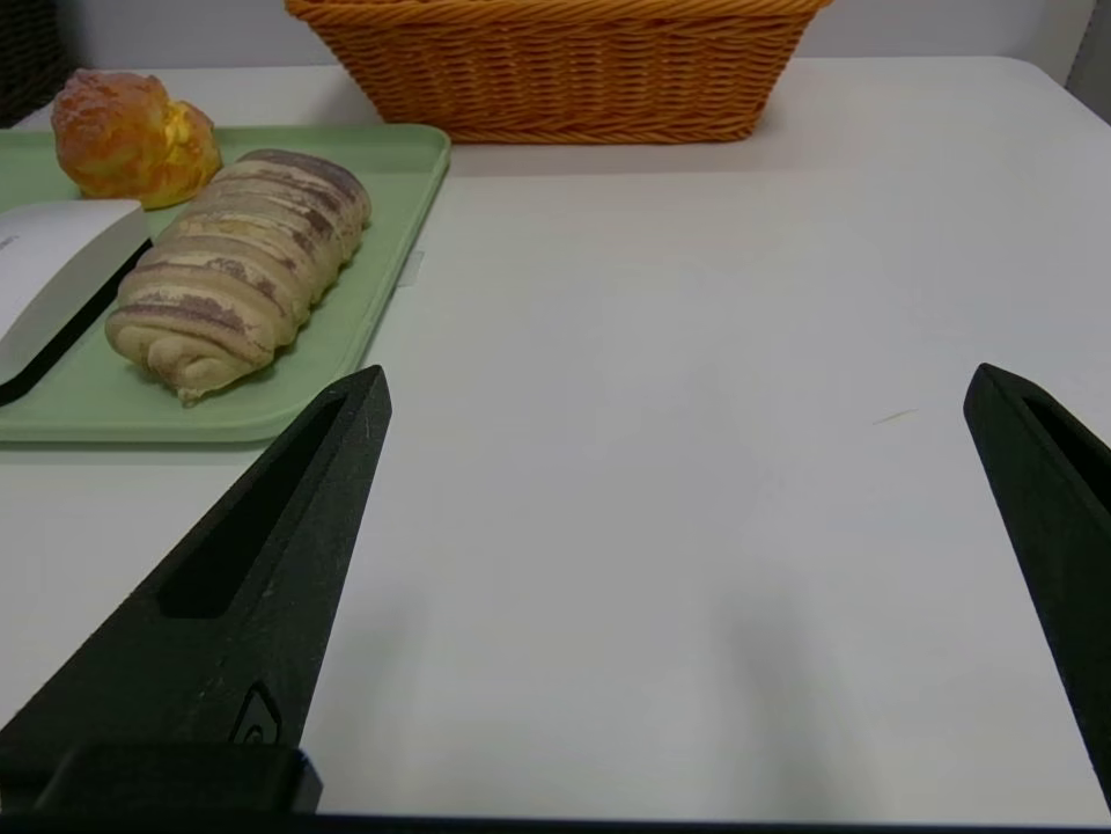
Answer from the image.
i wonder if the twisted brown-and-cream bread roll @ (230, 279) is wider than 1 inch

Yes

